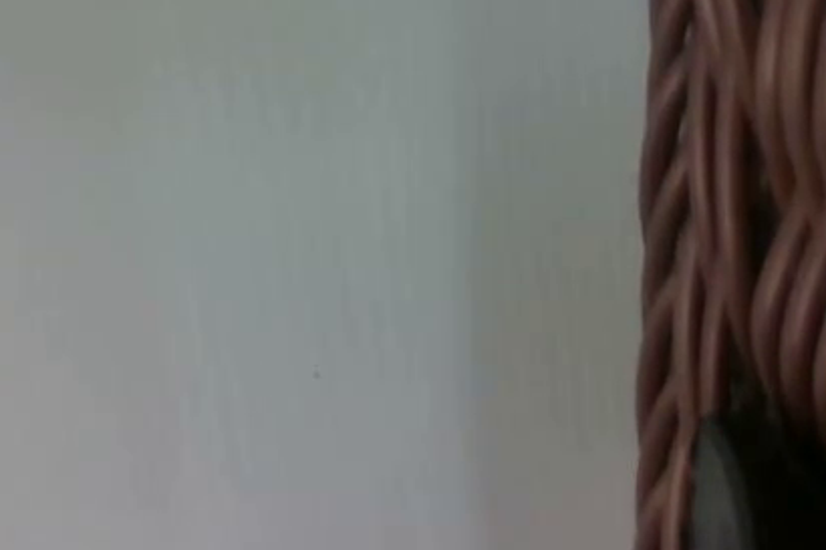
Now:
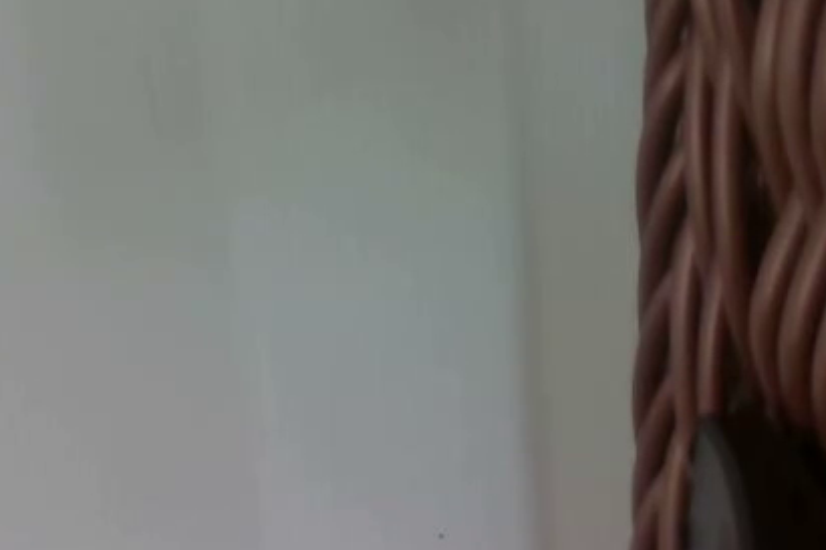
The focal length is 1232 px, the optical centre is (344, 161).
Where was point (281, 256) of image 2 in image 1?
[134, 115]
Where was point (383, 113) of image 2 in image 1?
out of view
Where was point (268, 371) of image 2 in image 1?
[133, 234]
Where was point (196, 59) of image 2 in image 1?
out of view
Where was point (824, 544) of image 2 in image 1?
on the gripper
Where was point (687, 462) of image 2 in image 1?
on the gripper
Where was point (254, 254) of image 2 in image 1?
[105, 115]
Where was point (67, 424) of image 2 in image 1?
out of view
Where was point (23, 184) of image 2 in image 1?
out of view
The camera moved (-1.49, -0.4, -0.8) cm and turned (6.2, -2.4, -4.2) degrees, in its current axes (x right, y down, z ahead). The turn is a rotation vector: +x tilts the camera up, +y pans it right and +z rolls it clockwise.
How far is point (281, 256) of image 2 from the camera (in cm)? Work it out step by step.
Same point in image 1: (134, 115)
Lens distortion: small
With the camera's turn undone = (134, 115) rotated by (-6.2, 2.4, 4.2) degrees = (186, 235)
Shift in x = 186 - 281 = -95 px
Pixels from centre = 186 - 344 = -158 px
Depth = (focal length × move right - pixels from centre × move ahead) / shift = (1232 × (-1.49) - (-158) × (-0.8)) / (-95) = (-1835.68 - 126.4) / (-95) = -1962.08 / (-95) = 20.7 cm
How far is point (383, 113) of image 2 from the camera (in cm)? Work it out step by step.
Same point in image 1: out of view, so can't triangulate
Estimated depth ≈ 21.1 cm
